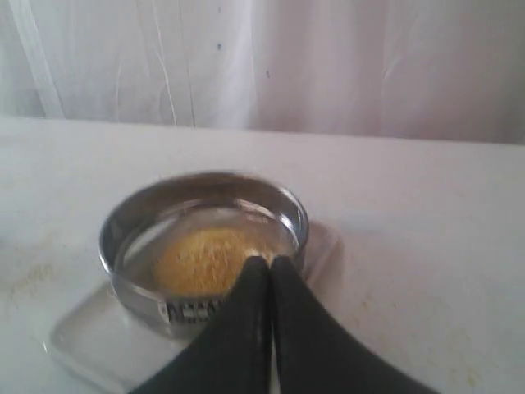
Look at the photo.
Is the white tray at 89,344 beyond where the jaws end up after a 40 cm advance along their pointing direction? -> Nope.
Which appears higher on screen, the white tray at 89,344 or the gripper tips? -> In the image, the gripper tips appear higher than the white tray at 89,344.
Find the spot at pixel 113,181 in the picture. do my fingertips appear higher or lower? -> The fingertips are lower in the picture.
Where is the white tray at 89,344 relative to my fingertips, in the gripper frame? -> It's 0.148 m to the left, 0.182 m down and 0.182 m forward in the gripper's frame.
